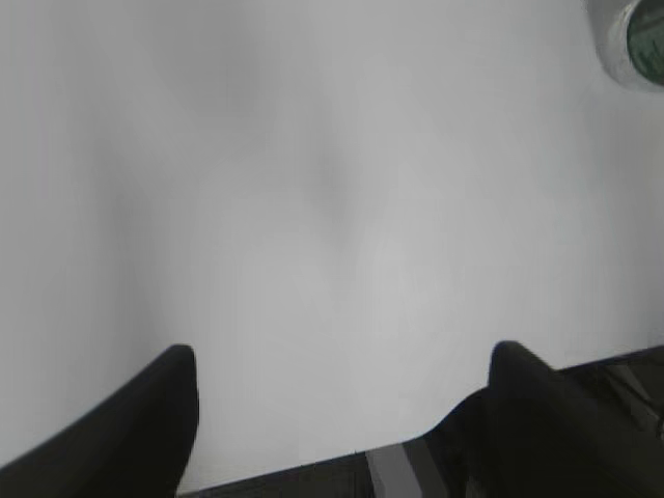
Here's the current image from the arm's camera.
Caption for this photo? Gripper over a nearly bare surface
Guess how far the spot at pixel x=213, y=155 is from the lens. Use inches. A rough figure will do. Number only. 13
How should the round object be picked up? Move the camera to see all of it first, then grip it gently by its sides and keep it upright in case it holds something.
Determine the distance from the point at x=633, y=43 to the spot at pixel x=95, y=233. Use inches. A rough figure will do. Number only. 14
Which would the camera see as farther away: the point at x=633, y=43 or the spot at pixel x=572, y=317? spot at pixel x=572, y=317
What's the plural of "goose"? Geese
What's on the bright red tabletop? The tabletop isn't red; it's a pale white or grey, with a round object partly in view near a corner.
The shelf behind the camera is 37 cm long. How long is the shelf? The shelf is 37 cm long.
